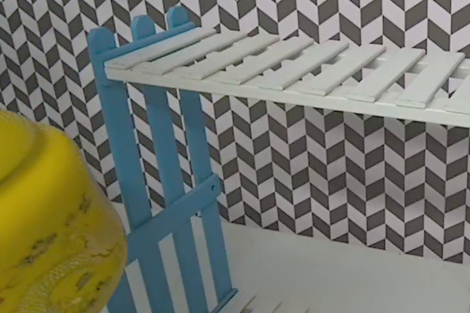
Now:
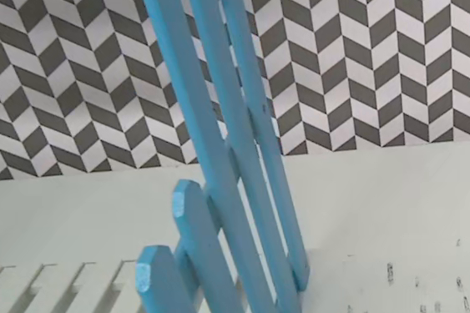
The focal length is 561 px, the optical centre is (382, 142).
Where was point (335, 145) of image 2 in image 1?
out of view
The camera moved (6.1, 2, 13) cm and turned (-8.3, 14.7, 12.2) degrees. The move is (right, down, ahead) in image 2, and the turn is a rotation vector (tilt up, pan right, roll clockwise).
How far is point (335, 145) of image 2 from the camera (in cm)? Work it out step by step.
Same point in image 1: out of view, so can't triangulate
Depth by eye ≈ 56.4 cm
